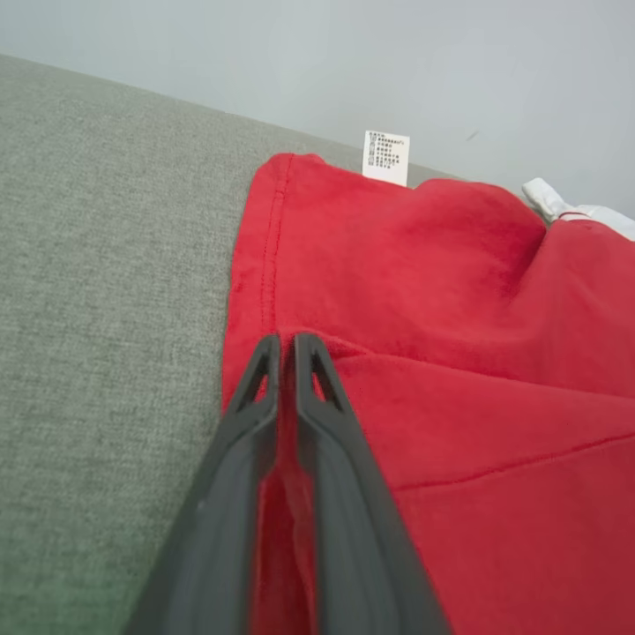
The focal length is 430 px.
the tag, width
(in cm)
2.4
